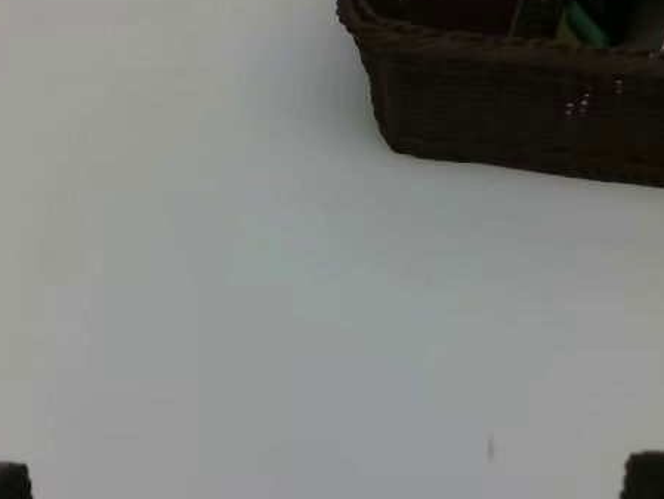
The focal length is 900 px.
point x=31, y=250 range from camera: 49.5 centimetres.
point x=642, y=8 distance from lens: 50.8 centimetres.
point x=187, y=89 depth estimate: 59.1 centimetres.
distance camera to point x=531, y=427: 43.3 centimetres.
point x=612, y=326 depth from viewpoint: 47.4 centimetres.
point x=34, y=450 distance to camera: 41.4 centimetres.
